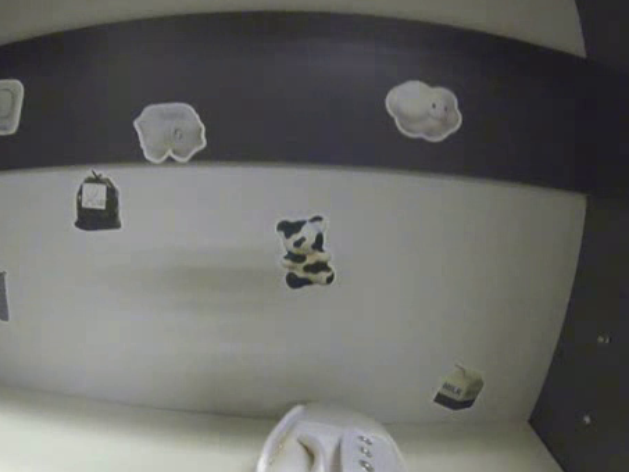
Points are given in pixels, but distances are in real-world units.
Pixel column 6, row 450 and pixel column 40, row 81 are 11 inches apart.
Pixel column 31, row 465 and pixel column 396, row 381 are 10 inches apart.
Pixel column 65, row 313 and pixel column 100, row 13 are 10 inches apart.
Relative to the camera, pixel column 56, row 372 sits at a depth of 11 inches.
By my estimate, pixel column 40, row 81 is 10 inches from the camera.
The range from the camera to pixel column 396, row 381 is 11 inches.
